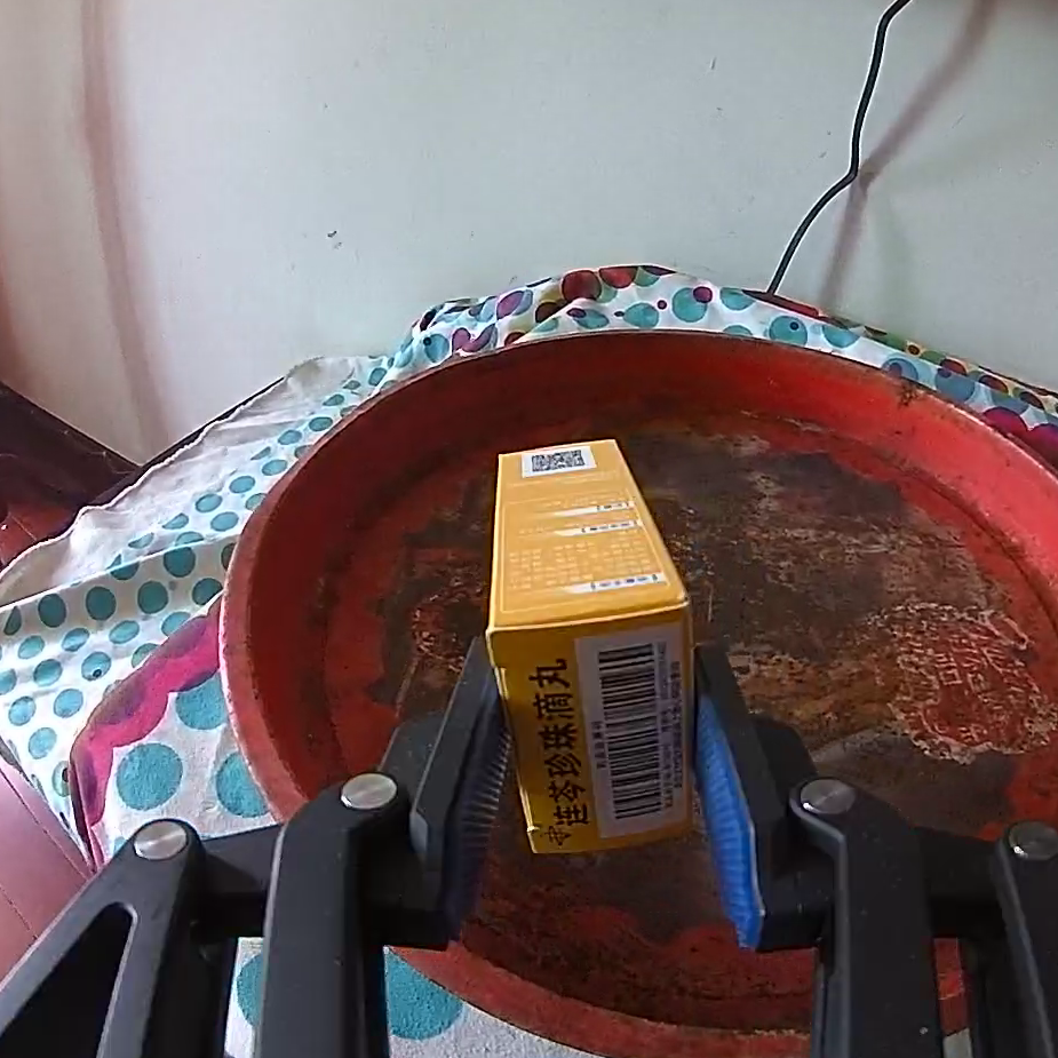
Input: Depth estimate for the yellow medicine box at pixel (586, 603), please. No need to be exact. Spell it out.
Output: ten centimetres
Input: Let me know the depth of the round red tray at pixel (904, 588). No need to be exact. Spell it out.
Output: twenty-six centimetres
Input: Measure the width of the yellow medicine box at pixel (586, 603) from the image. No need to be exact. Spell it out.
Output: three centimetres
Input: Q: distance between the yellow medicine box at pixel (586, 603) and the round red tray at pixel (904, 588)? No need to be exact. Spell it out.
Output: twenty-one centimetres
